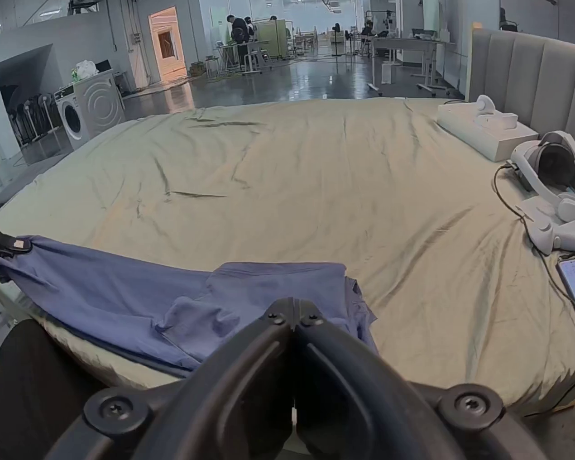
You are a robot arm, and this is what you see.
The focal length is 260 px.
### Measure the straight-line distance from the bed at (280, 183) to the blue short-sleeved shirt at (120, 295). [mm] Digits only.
366

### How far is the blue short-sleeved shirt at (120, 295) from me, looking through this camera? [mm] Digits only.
325

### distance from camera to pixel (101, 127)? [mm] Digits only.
2154

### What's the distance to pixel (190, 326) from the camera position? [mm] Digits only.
286

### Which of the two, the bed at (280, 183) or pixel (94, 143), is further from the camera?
pixel (94, 143)

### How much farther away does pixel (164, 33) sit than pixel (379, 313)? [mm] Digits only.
5024

